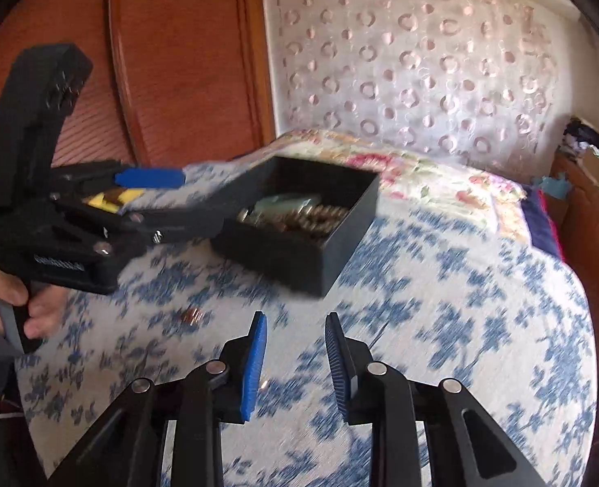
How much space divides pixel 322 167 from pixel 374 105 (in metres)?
1.896

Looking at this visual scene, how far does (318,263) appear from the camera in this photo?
16.5 centimetres

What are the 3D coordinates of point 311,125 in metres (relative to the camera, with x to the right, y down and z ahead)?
(0.114, -1.083, 2.125)

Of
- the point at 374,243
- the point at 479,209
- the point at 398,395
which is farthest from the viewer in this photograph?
the point at 479,209

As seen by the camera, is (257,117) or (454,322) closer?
(454,322)

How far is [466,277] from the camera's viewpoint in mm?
194

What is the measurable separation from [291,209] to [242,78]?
4.012ft

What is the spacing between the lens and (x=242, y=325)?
17.9 cm

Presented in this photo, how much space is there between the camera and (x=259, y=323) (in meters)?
0.106

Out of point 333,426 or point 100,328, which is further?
point 100,328

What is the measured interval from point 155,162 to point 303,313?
955 millimetres

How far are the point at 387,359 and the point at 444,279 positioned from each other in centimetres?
9.6

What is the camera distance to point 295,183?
0.954 feet

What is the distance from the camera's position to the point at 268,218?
0.255 meters

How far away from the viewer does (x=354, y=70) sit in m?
1.630

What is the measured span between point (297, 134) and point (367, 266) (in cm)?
131.4

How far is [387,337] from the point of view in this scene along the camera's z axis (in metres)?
0.161

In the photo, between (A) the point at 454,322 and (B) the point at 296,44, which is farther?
(B) the point at 296,44

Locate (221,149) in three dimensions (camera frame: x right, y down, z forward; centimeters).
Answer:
(-38.4, -46.9, 114.3)

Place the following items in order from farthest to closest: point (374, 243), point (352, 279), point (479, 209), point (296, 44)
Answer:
point (296, 44), point (479, 209), point (374, 243), point (352, 279)

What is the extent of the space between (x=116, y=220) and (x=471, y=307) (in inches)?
9.58

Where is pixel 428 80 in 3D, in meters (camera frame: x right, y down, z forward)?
(0.956, -1.226, 1.394)

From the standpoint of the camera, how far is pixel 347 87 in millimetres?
1752
